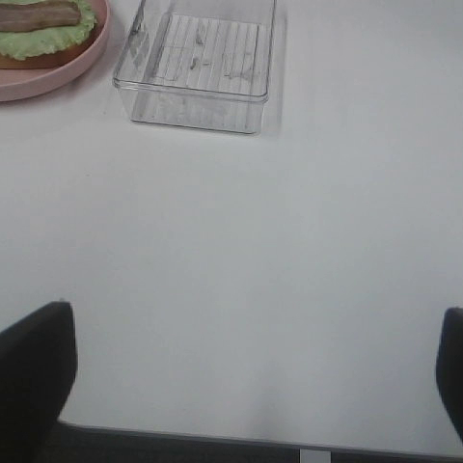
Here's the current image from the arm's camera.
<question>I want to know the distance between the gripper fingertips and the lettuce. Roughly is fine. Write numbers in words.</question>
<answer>Four hundred thirty-eight millimetres</answer>
